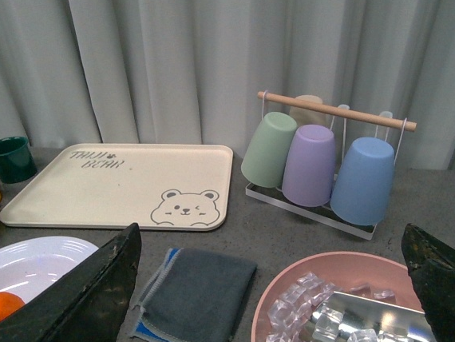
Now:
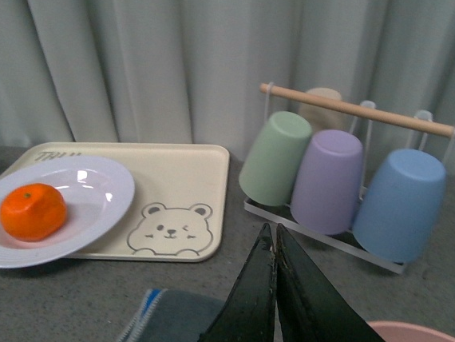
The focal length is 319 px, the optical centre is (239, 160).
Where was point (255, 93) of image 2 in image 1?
[253, 99]
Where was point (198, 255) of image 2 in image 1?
[207, 226]
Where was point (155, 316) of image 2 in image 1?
[176, 264]
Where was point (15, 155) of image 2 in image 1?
[53, 154]
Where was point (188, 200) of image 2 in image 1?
[199, 188]
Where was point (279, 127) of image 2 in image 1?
[272, 123]
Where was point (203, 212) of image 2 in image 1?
[211, 196]
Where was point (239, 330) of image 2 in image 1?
on the gripper
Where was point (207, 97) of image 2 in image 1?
[214, 104]
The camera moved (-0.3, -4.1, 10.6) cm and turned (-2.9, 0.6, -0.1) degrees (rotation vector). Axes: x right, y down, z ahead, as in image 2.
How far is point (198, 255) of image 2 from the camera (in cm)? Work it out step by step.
In image 1: (207, 226)
Lens distortion: small
Corrected for the turn = (207, 226) rotated by (2.9, -0.6, 0.1) degrees = (204, 209)
Disparity in y = 209 - 255 = -46 px
Pixels from centre = 209 - 160 = 49 px
Depth = (focal length × move down - pixels from centre × move ahead) / disparity = (319 × (-4.1) - 49 × 10.6) / (-46) = (-1307.9 - 519.4) / (-46) = -1827.3 / (-46) = 39.7 cm
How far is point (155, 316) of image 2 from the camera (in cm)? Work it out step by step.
In image 1: (176, 264)
Lens distortion: small
Corrected for the turn = (176, 264) rotated by (2.9, -0.6, 0.1) degrees = (173, 247)
Disparity in y = 247 - 316 = -69 px
Pixels from centre = 247 - 160 = 87 px
Depth = (focal length × move down - pixels from centre × move ahead) / disparity = (319 × (-4.1) - 87 × 10.6) / (-69) = (-1307.9 - 922.2) / (-69) = -2230.1 / (-69) = 32.3 cm
